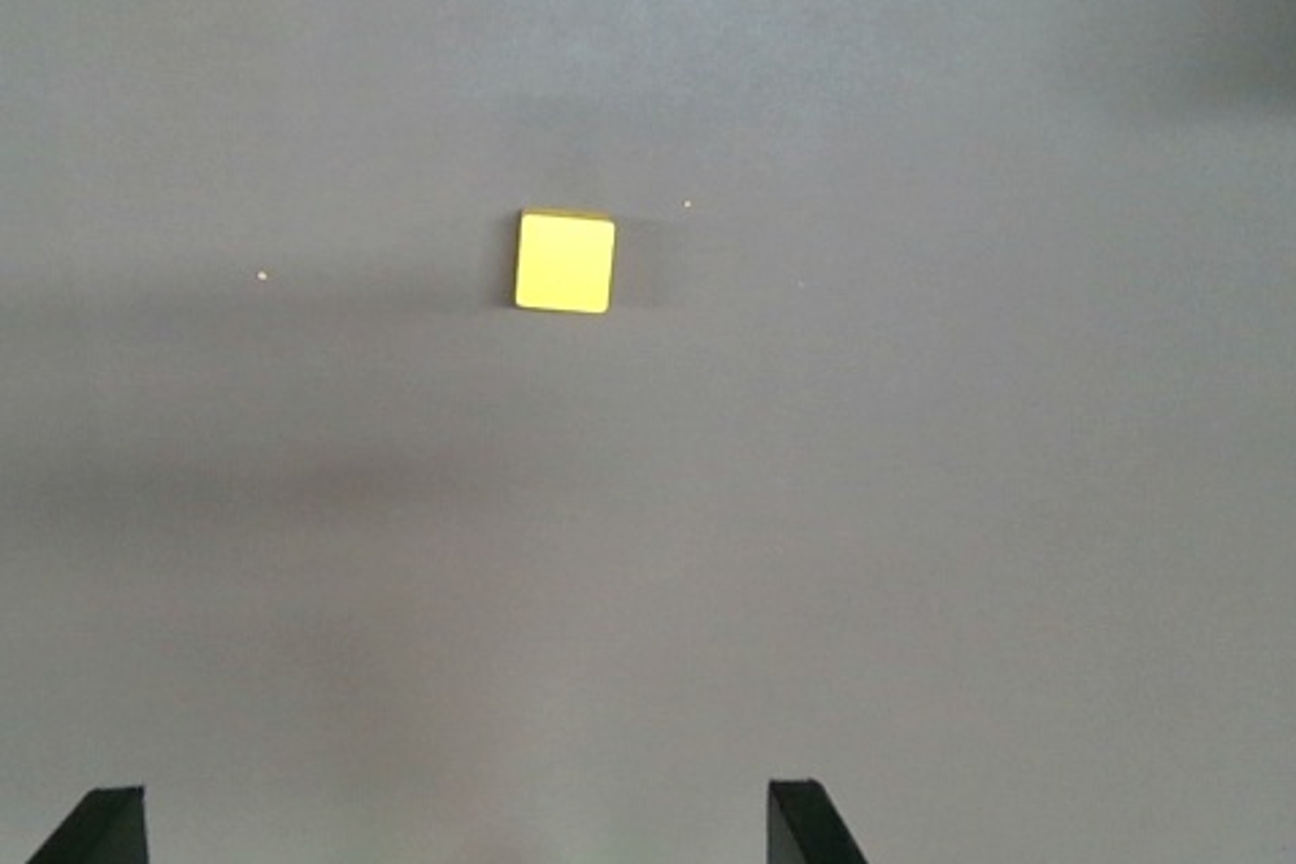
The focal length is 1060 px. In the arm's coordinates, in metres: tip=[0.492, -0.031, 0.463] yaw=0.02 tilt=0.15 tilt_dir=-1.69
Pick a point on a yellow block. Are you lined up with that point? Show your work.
Yellow block: pixel (566, 245)
Where the gripper would land: (517, 312)
Gap right in the image: about 0.028 m
Gap up in the image: about 0.043 m
Image right, in the arm's axes = (cos(yaw), sin(yaw)) = (cos(0.02), sin(0.02)) = (1.000, 0.020)
Image up, in the arm's axes = (-sin(yaw), cos(yaw)) = (-0.020, 1.000)
Move = gap right * image right + gap up * image up = 0.028 * (1.000, 0.020) + 0.043 * (-0.020, 1.000) = (0.027, 0.044) m
Target = tip + move = (0.492, -0.031) + (0.027, 0.044) = (0.519, 0.013) m
Length of the move = sqrt(0.027^2 + 0.044^2) = 0.052 m
Lined up (within 0.02 m)? 0.052 >= 0.02, so no
